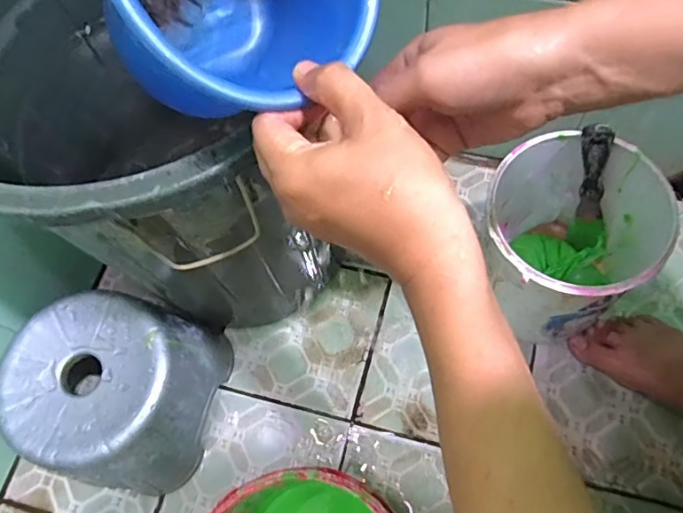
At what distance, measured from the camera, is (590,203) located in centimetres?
57.1

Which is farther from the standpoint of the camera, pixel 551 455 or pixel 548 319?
pixel 548 319

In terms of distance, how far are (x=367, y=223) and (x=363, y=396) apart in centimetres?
42.4

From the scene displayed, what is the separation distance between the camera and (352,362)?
0.641 meters

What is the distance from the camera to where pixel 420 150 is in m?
0.242

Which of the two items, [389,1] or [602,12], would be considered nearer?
[602,12]

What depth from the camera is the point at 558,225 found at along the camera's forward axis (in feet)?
2.203

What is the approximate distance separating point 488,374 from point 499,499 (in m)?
0.056

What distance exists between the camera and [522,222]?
2.087ft

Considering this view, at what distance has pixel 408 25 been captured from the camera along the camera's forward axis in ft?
1.924

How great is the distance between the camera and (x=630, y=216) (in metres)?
0.557

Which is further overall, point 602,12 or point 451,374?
point 602,12

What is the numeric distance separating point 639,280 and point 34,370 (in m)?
0.621

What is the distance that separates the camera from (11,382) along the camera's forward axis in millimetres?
542

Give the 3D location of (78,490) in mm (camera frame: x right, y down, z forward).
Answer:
(-322, 289, 608)

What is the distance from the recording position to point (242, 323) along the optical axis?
2.178ft

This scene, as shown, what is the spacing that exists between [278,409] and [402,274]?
434 mm

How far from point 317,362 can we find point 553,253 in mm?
325

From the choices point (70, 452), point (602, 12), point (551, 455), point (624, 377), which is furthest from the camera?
point (624, 377)

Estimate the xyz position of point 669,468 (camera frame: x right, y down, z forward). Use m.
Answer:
(0.383, 0.247, 0.544)

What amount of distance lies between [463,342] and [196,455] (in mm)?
486

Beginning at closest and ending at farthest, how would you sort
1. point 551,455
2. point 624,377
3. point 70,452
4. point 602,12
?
point 551,455 < point 602,12 < point 70,452 < point 624,377

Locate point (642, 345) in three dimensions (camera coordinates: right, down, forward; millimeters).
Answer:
(355, 106, 567)
